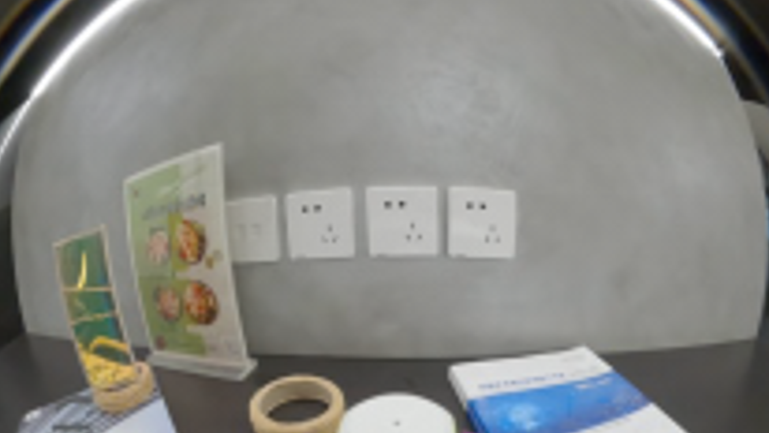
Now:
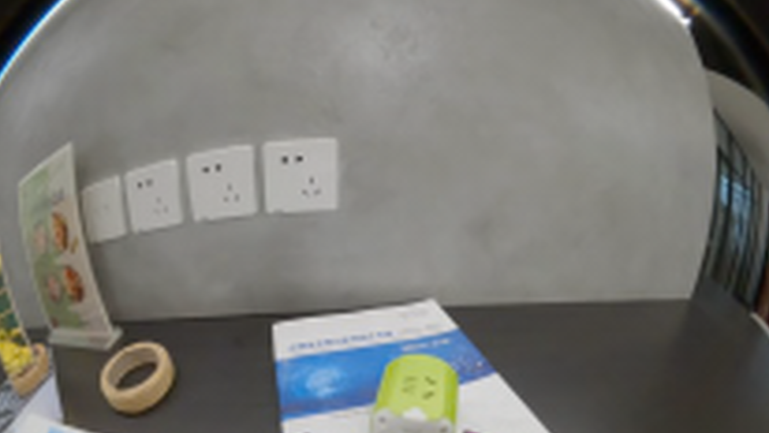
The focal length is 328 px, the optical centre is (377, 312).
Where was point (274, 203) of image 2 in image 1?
[457, 247]
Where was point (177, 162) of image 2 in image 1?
[352, 192]
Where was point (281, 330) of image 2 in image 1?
[463, 371]
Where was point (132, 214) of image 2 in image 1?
[290, 239]
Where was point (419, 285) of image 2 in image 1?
[571, 334]
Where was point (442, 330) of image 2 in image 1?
[601, 372]
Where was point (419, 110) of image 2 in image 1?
[577, 171]
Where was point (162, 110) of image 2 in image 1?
[334, 134]
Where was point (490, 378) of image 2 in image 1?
[649, 407]
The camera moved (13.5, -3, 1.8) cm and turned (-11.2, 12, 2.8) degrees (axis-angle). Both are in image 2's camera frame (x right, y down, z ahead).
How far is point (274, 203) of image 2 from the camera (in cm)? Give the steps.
Match in image 1: (457, 247)
Lens distortion: too large to triangulate
Depth by eye ≈ 36.7 cm
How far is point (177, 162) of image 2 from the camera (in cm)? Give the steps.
Match in image 1: (352, 192)
Lens distortion: too large to triangulate
Depth by eye ≈ 31.9 cm
